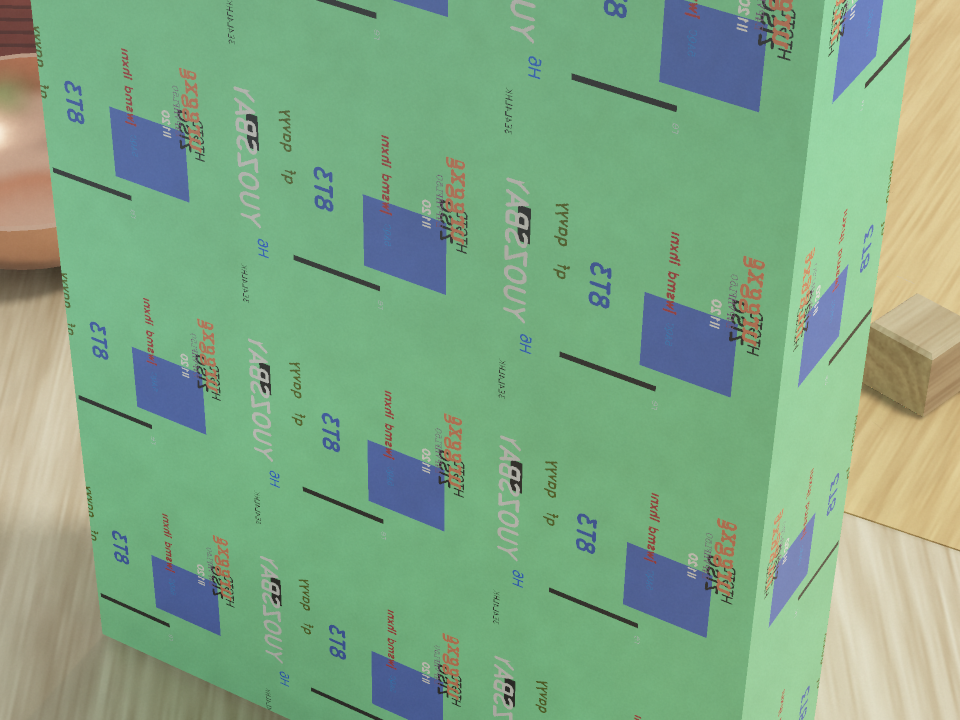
Find the distance between the cube at pixel (915, 355) and the camera. Answer in cm. Number only.
=> 80.2
Distance, the spot at pixel (290, 550) to the cube at pixel (915, 355) (cm)? Number only.
=> 25.3
Need to know the nearer one: the spot at pixel (901, 344) or the spot at pixel (116, 441).
=> spot at pixel (116, 441)
Estimate the distance from the camera to the spot at pixel (131, 309). Answer in cm. Number only.
=> 63.6
Give the 3D distance separating the spot at pixel (116, 441) and the spot at pixel (383, 499). Answer in cm. Number only.
=> 9.1
Estimate depth: the spot at pixel (290, 550). Answer in cm. Number only.
=> 65.5
Guess how far the spot at pixel (383, 499) is from the lens. Answer in cm. Number only.
=> 62.3
